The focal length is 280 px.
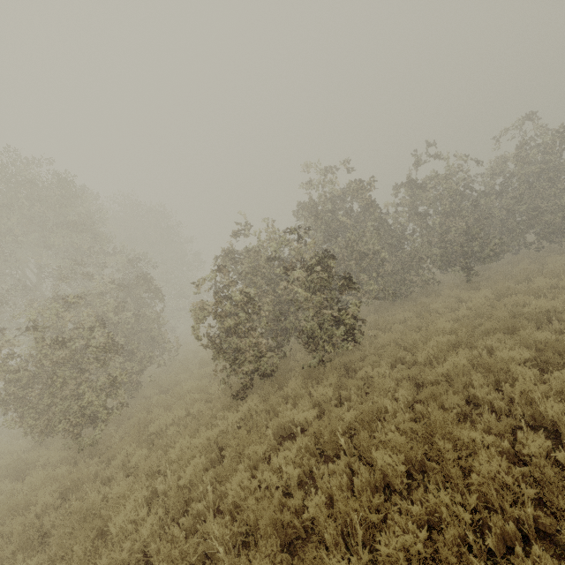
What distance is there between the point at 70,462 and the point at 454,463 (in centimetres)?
959

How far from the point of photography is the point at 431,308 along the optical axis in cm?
1179

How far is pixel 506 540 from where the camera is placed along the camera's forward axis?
3062mm

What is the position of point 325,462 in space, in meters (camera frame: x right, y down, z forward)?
(0.79, 3.30, 5.19)

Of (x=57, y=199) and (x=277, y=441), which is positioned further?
(x=57, y=199)

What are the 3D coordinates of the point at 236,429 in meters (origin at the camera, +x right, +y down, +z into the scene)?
(-1.12, 3.55, 6.82)

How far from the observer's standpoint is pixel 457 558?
10.1ft

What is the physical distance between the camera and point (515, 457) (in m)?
4.03

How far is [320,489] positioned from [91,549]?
3.51m

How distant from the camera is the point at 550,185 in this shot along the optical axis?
1398 centimetres

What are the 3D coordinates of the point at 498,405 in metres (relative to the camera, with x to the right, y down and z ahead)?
(3.85, 2.20, 5.04)

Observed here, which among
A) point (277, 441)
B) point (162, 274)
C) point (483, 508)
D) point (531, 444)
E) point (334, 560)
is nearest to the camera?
point (334, 560)

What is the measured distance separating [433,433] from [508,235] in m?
14.3

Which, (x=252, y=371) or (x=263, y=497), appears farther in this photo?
(x=252, y=371)

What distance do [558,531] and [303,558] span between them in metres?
2.90

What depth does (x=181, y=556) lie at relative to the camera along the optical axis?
377 cm

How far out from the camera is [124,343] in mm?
11586

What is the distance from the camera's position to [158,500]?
5.55 metres

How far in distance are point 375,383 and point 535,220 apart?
13.5 meters

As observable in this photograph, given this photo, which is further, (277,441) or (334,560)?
(277,441)

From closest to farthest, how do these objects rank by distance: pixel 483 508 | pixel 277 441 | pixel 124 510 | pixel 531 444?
pixel 483 508
pixel 531 444
pixel 124 510
pixel 277 441

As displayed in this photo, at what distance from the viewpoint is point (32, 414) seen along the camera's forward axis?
315 inches

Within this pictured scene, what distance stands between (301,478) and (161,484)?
294 centimetres
